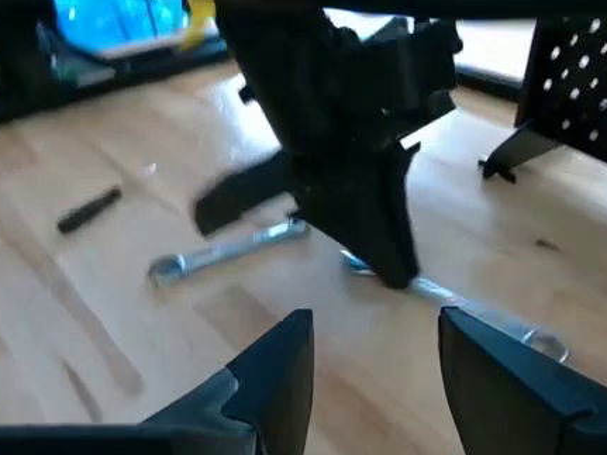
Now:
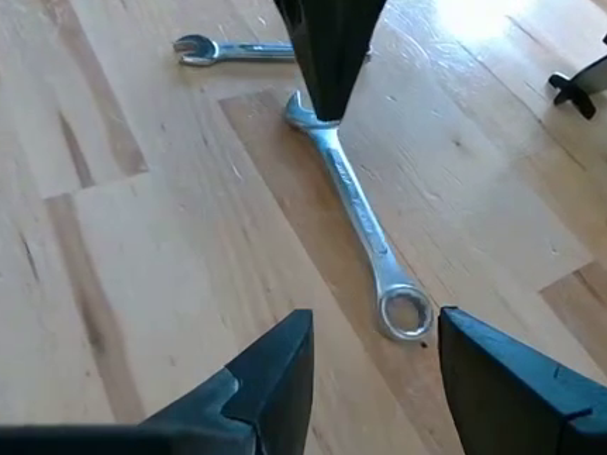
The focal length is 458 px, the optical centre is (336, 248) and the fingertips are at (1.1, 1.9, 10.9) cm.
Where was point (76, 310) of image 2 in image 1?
out of view
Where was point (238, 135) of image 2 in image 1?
[217, 331]
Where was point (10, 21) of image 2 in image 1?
[11, 297]
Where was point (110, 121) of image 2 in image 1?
[107, 356]
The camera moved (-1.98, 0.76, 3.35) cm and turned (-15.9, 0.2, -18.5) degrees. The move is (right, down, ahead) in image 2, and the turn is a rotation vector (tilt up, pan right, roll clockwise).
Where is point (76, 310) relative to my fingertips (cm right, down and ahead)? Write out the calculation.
Match in image 1: out of view, so can't triangulate
Estimated depth ≈ 16.0 cm
Right of the camera = (x - centre x) * depth / focal length = (76 - 336) * 16.0 / 458 = -9.1 cm
Down from the camera = (y - centre y) * depth / focal length = (310 - 248) * 16.0 / 458 = 2.2 cm
From the fingertips = (right, down, depth) - fingertips = (-9.1, 2.2, 16.0) - (1.1, 1.9, 10.9) = (-10.2, 0.3, 5.1) cm
Between the fingers? no
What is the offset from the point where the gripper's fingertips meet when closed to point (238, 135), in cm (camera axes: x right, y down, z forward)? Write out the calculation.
Match in image 1: (217, 331)
Lens distortion: small
Corrected for the turn = (217, 331) rotated by (15.9, -0.2, 18.5) degrees = (216, 163)
Disparity in y = 163 - 135 = 28 px
Pixels from centre = 163 - 248 = -85 px
Depth = (focal length * move down - pixels from centre * move ahead) / disparity = (458 * 0.76 - (-85) * 3.35) / 28 = (348.08 - (-284.75)) / 28 = 632.83 / 28 = 22.6 cm
Right of the camera = (x - centre x) * depth / focal length = (238 - 336) * 22.6 / 458 = -4.8 cm
Down from the camera = (y - centre y) * depth / focal length = (135 - 248) * 22.6 / 458 = -5.6 cm
From the fingertips = (right, down, depth) - fingertips = (-4.8, -5.6, 22.6) - (1.1, 1.9, 10.9) = (-5.9, -7.5, 11.7) cm
Between the fingers? no
